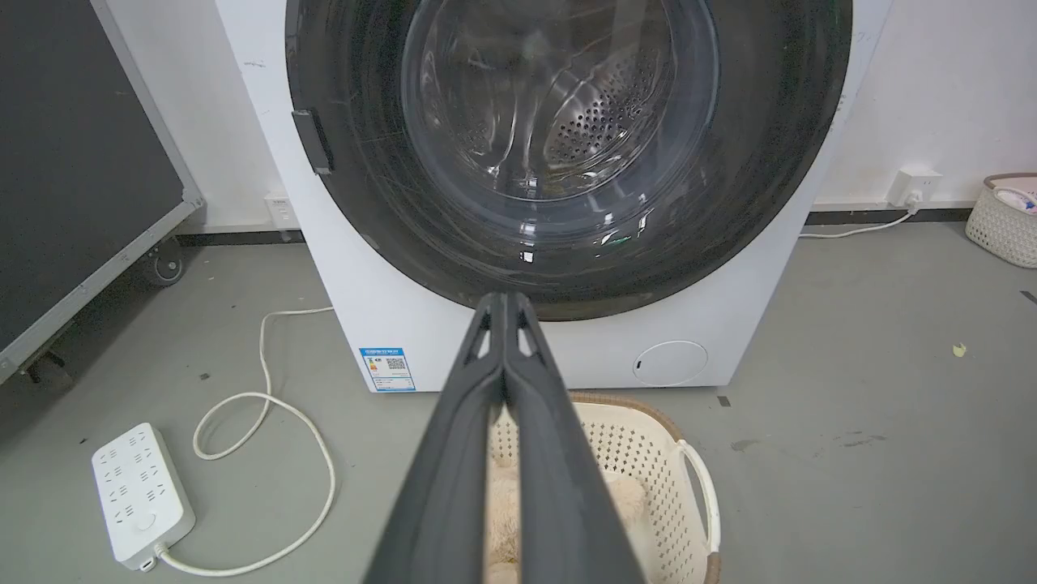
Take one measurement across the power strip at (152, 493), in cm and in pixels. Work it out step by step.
True size: about 11.0 cm
Edge pixels: (104, 514), (180, 482)
Apparent size = sqrt((180 - 104)^2 + (514 - 482)^2) = 82 px
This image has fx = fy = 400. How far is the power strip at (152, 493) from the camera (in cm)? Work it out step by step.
Depth = focal length * true size / apparent size = 400 * 11.0 / 82 = 53.7 cm
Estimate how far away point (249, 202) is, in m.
1.079
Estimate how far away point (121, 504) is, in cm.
54.9
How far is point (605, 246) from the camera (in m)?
0.456
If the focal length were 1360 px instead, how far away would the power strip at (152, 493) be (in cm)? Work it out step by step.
Depth = focal length * true size / apparent size = 1360 * 11.0 / 82 = 182.4 cm
